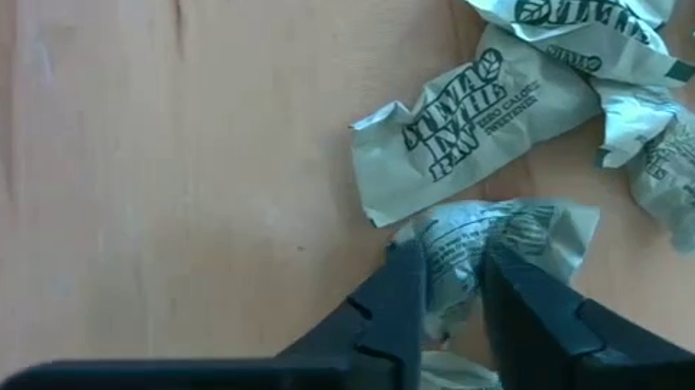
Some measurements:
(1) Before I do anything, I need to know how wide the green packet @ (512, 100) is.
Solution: Approx. 0.025 m.
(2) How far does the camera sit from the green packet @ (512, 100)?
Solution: Approx. 0.109 m.
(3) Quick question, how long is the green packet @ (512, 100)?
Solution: Approx. 0.053 m.
